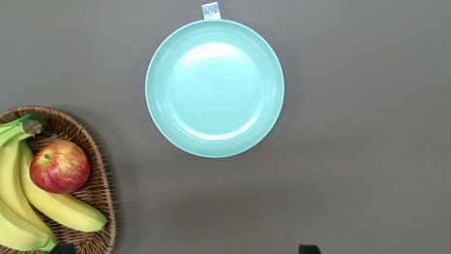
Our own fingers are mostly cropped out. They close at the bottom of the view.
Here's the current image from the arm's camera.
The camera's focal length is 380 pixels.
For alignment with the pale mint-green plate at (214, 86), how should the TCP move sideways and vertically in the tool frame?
0.5 in to the right / 2.5 in up
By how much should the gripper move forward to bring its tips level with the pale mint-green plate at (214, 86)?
around 15.5 in
